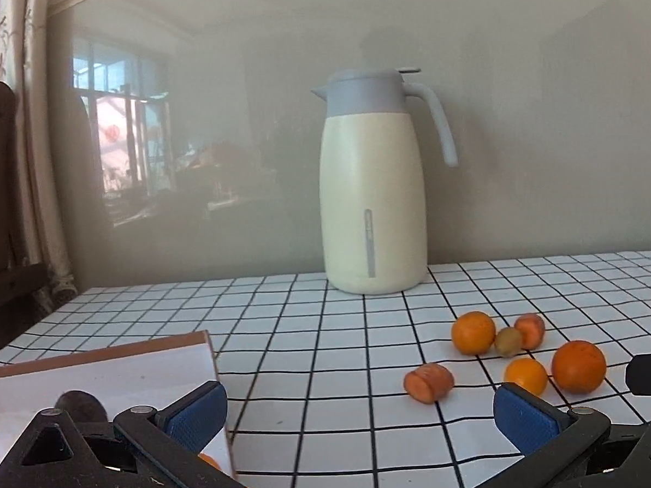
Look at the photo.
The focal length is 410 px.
**In this photo, which way must the small orange at (472, 332) travel vertically to reach the cream thermos jug at (372, 191): up or down?
a: up
b: down**
a: up

**Relative to the cream thermos jug at (372, 191), is the small orange at (472, 332) on the left or the right in the image?
a: right
b: left**
a: right

**Suppose the fingers open to 20 mm. Is the small orange at (472, 332) too wide to slip between them?
a: Yes
b: No**
a: Yes

